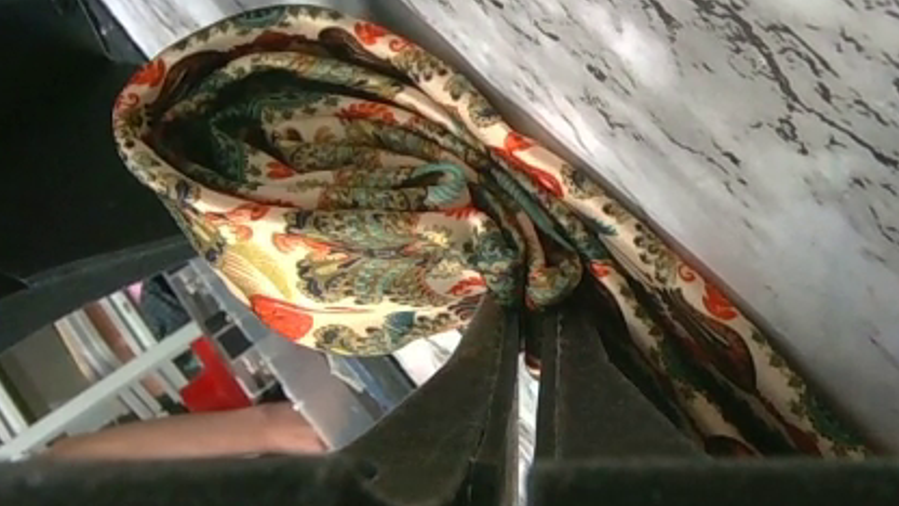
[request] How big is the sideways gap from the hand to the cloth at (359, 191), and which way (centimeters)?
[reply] 3 cm to the left, more or less.
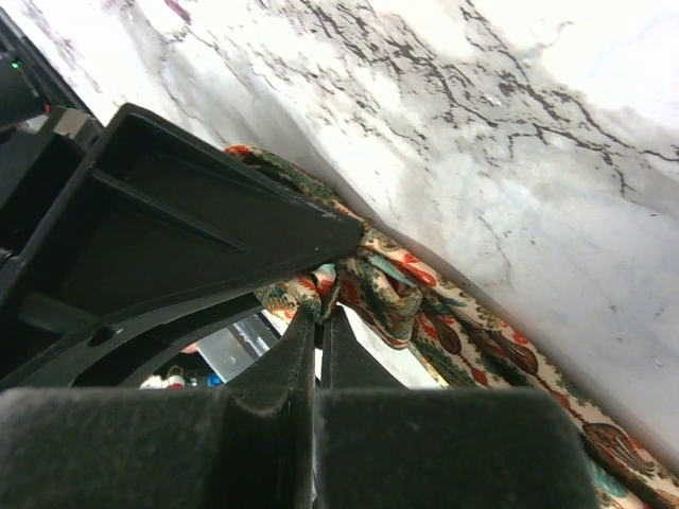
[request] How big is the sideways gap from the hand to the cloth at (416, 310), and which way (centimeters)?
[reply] 3 cm to the right, more or less.
